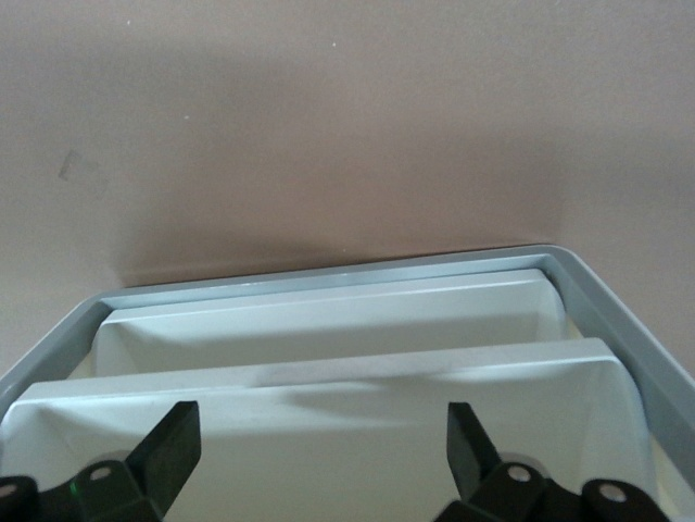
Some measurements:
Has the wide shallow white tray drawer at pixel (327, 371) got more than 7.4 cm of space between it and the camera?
Yes.
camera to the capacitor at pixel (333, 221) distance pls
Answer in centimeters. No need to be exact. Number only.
Not visible.
